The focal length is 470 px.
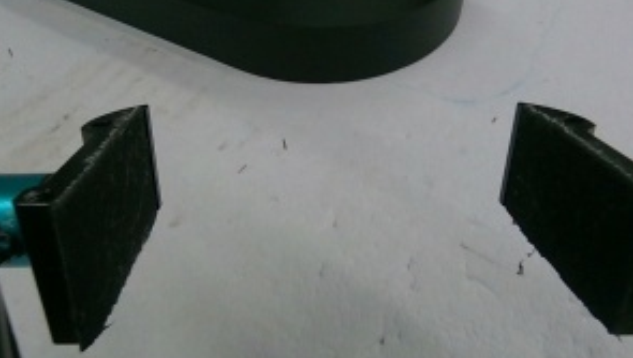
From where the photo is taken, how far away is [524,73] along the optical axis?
21.2 cm

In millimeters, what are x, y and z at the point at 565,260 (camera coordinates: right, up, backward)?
(47, -15, -92)

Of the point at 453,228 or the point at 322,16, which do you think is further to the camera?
the point at 322,16

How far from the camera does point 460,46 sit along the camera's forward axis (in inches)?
8.87

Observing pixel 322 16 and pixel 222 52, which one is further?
pixel 322 16

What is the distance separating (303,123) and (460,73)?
0.077 meters

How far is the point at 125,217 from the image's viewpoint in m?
0.090

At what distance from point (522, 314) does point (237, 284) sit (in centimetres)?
8.6

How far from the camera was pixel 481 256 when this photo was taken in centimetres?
15.5

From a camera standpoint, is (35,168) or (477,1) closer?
(35,168)

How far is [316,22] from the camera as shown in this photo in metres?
0.239

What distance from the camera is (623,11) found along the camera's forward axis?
24.3 centimetres

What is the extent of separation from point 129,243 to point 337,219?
85 millimetres

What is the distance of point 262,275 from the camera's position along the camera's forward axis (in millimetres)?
150

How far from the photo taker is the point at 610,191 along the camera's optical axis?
0.080 m

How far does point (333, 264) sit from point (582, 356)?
0.074 m

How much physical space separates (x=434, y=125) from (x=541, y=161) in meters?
0.097

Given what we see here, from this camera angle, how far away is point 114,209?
0.280 ft

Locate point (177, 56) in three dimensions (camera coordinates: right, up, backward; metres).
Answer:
(-0.068, 0.060, -0.221)

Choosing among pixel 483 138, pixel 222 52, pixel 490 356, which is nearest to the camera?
pixel 490 356

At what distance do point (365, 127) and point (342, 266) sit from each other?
0.064 metres

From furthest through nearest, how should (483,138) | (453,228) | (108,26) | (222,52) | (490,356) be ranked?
(108,26) → (222,52) → (483,138) → (453,228) → (490,356)

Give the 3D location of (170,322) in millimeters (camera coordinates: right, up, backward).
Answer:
(-44, -43, -139)
